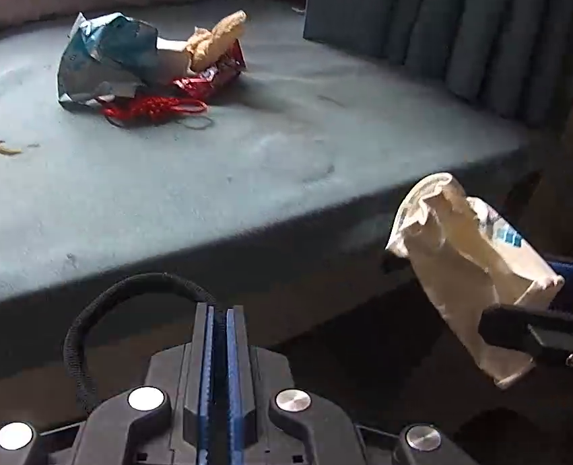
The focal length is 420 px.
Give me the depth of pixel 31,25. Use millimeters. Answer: approx. 469 millimeters
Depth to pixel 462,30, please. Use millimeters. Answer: approx. 435 millimeters
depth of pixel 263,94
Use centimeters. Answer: approx. 35.7 centimeters
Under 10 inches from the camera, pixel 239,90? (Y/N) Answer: N
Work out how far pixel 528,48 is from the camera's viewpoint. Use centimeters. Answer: approx. 40.4 centimeters
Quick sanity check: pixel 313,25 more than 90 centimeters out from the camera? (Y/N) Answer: N
